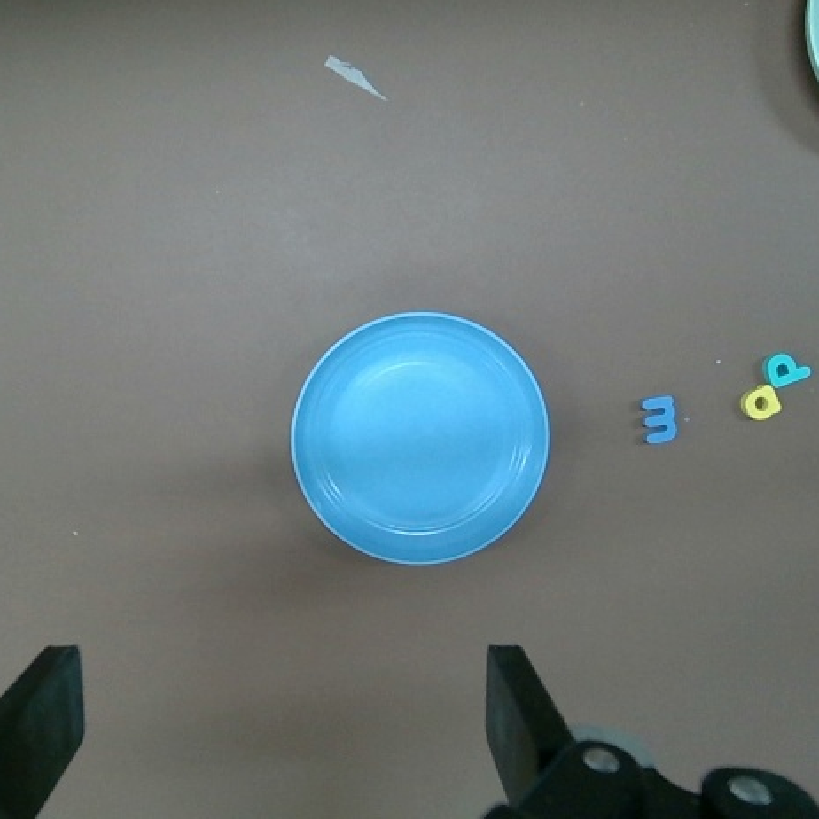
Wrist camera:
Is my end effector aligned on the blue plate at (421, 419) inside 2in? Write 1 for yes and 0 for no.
0

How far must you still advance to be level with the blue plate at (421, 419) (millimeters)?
382

